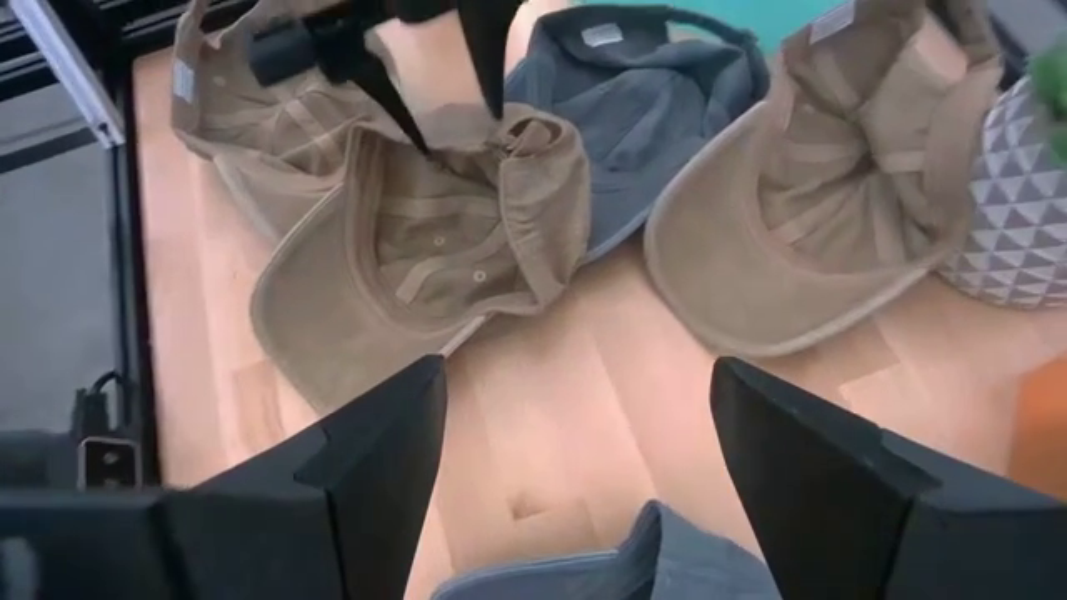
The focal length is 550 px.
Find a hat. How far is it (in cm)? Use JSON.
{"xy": [812, 210], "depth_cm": 41.5}
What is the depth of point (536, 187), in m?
0.354
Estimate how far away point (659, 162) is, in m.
0.423
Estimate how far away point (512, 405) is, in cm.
38.9
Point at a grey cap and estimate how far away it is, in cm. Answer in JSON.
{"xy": [676, 564], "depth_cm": 29.4}
